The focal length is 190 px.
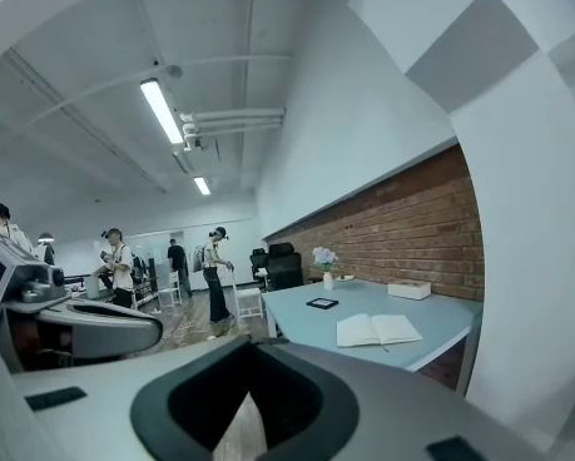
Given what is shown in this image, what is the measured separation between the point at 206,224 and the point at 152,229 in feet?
5.366

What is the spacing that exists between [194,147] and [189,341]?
289.3cm

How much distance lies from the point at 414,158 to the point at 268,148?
3.011 m

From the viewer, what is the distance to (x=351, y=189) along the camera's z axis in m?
1.302

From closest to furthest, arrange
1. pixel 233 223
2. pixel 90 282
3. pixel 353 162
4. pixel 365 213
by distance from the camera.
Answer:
1. pixel 353 162
2. pixel 365 213
3. pixel 90 282
4. pixel 233 223

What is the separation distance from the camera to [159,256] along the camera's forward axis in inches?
182.92

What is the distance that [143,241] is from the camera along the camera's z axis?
4.546 m

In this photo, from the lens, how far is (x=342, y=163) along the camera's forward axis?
4.413 ft

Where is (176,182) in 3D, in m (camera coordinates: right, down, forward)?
(-3.075, -1.429, 4.670)

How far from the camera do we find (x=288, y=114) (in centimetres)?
215.2

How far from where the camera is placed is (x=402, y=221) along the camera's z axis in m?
1.065

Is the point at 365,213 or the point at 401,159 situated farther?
the point at 365,213

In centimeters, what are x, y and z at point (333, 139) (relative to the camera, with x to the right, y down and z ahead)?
(36.1, -68.5, 138.4)

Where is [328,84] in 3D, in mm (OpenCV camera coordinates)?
(339, -1084, 1251)

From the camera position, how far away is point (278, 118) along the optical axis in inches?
92.87

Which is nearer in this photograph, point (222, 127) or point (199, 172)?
point (222, 127)

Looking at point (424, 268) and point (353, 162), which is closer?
point (424, 268)

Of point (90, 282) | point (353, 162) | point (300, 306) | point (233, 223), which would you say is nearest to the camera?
point (300, 306)

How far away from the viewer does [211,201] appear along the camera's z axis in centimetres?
532.2

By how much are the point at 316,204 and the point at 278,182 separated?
1.394m

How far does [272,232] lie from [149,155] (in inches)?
122.55

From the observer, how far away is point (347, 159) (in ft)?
4.183

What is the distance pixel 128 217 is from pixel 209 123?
4.394 metres
